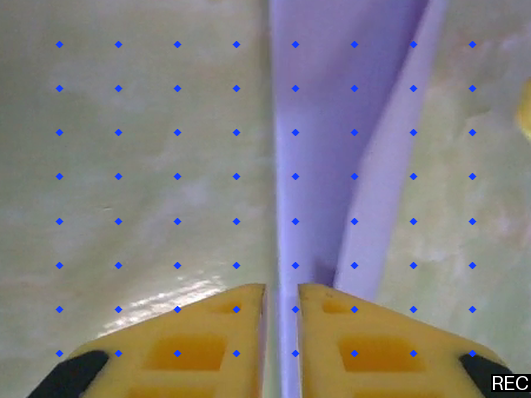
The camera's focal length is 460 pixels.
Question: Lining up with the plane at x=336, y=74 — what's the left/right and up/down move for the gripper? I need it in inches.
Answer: 0.6 inches right, then 0.8 inches up

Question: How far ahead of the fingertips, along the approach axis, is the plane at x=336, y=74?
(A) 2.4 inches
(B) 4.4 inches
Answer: (A) 2.4 inches

